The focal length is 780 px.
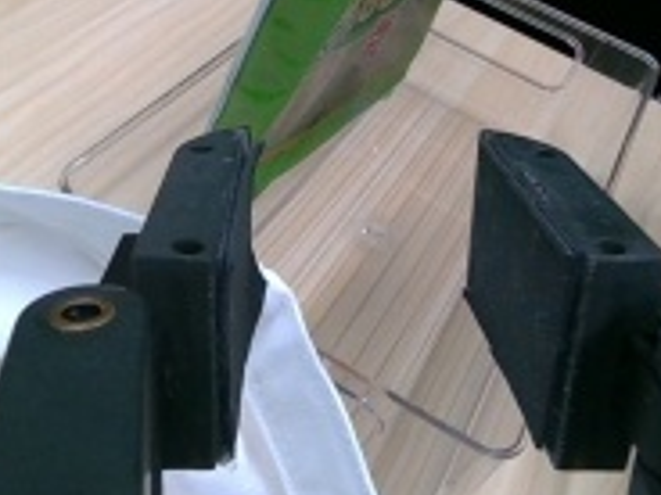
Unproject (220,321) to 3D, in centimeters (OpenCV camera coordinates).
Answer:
(-1.1, 0.8, 8.2)

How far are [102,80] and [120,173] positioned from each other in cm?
6.8

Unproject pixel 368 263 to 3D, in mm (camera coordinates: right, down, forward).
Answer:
(17, 7, 353)

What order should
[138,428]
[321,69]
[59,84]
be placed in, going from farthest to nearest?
1. [59,84]
2. [321,69]
3. [138,428]

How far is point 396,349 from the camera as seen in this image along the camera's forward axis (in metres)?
0.325

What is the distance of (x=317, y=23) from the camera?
0.187 meters

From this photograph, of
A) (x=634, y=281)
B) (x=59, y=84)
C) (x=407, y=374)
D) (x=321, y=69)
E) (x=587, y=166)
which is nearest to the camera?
(x=634, y=281)

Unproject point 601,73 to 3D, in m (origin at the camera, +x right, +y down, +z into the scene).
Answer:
(0.140, -0.090, 0.400)

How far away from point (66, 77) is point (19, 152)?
5.9 cm

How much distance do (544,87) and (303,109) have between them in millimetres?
268

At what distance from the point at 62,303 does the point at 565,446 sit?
0.057m

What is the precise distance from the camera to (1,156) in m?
0.337

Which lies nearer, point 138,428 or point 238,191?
point 138,428

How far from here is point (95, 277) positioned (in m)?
0.218

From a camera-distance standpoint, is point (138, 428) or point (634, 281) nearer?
point (138, 428)

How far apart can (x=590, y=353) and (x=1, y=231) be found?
0.545 ft

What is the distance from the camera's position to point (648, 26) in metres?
1.061

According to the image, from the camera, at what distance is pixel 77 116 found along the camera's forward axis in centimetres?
36.5

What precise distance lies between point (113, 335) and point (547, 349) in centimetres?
4.7

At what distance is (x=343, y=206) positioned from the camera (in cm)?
37.3

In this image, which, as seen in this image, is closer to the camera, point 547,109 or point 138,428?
point 138,428

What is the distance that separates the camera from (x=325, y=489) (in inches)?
7.34

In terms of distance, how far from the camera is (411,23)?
258 millimetres
